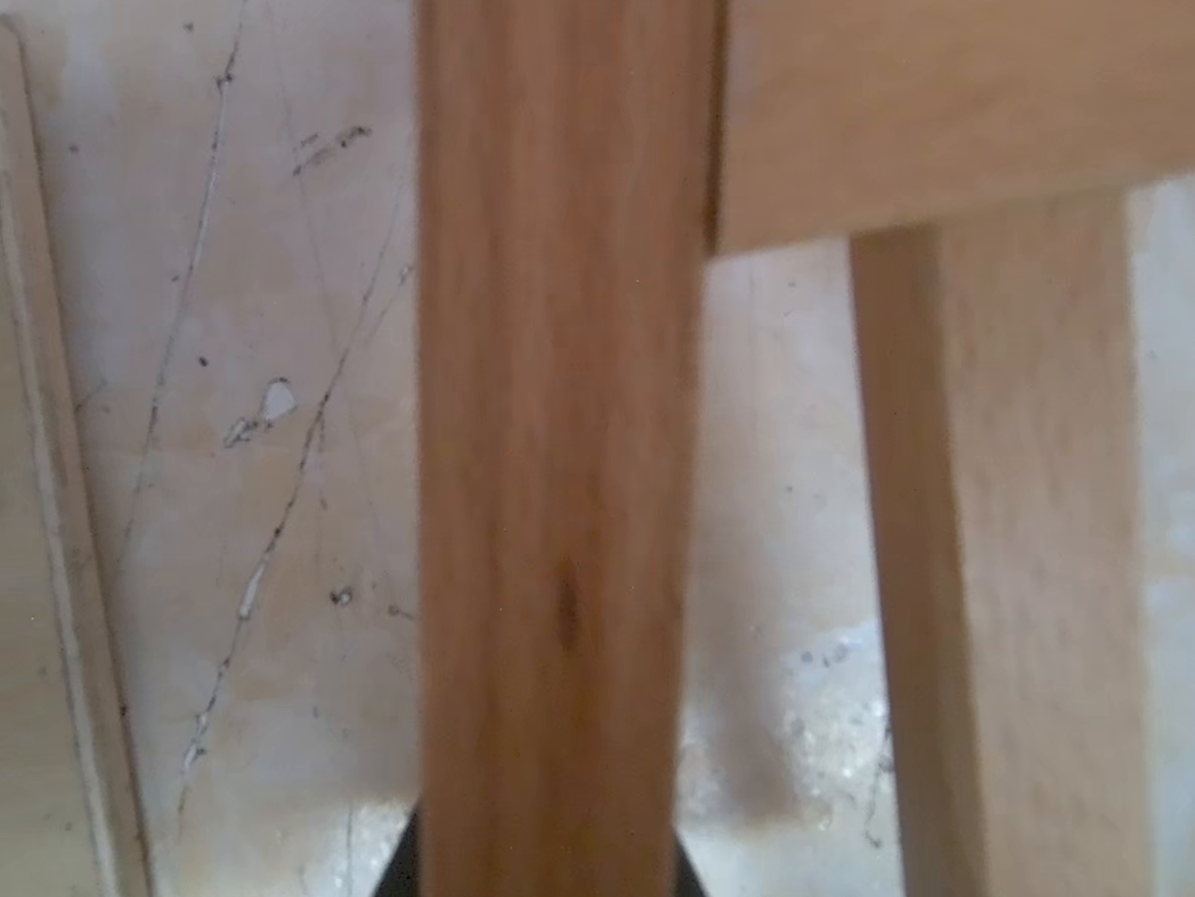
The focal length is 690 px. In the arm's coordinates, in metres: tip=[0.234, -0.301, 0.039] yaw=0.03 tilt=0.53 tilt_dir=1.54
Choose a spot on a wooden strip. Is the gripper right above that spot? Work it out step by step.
Wooden strip: at (1119, 19)
Going straight down, the gripper lands at: (525, 715)
Error right in the image ≈ 0.041 m
Error up in the image ≈ 0.075 m
Image right, in the arm's axes = (cos(yaw), sin(yaw)) = (cos(0.03), sin(0.03)) = (1.000, 0.030)
Image up, in the arm's axes = (-sin(yaw), cos(yaw)) = (-0.030, 1.000)
Move = error right × image right + error up × image up = 0.041 × (1.000, 0.030) + 0.075 × (-0.030, 1.000) = (0.039, 0.076) m
New position = tip + move = (0.234, -0.301) + (0.039, 0.076) = (0.273, -0.225) m
Distance to move = √(0.039² + 0.076²) = 0.085 m
Lined up (within 0.02 m)? 0.085 ≥ 0.02, so no
